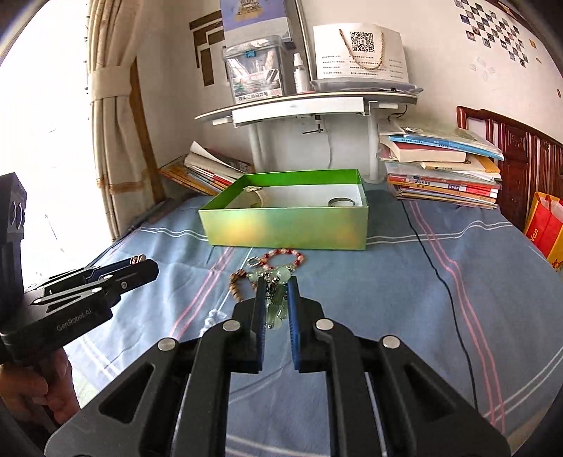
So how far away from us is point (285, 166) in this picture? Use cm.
~70.4 centimeters.

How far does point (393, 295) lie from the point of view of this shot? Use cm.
~23.0 centimeters.

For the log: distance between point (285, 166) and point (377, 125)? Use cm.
~32.8 centimeters.

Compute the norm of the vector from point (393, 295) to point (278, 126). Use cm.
~59.6 centimeters.

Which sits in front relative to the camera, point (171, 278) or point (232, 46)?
Point (171, 278).

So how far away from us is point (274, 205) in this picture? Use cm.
~51.0 centimeters.

